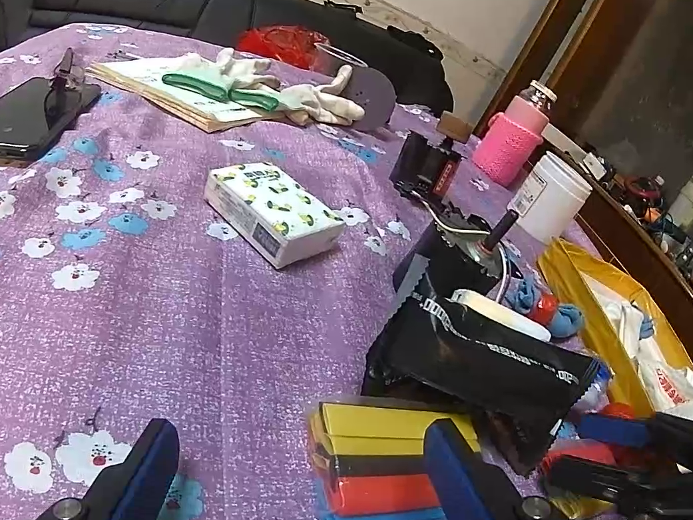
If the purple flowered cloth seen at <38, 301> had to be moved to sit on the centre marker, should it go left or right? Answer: right
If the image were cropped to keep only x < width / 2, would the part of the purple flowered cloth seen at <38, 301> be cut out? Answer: no
